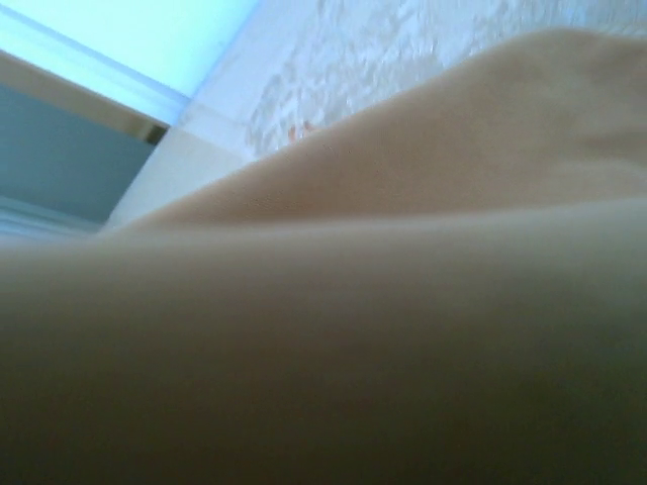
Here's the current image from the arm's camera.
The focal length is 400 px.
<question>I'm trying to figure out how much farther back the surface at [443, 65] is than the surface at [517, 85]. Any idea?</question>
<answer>0.039 meters.</answer>
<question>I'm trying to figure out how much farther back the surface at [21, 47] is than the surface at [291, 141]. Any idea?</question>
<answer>0.229 meters.</answer>
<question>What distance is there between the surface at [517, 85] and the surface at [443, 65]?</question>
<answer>0.048 meters.</answer>
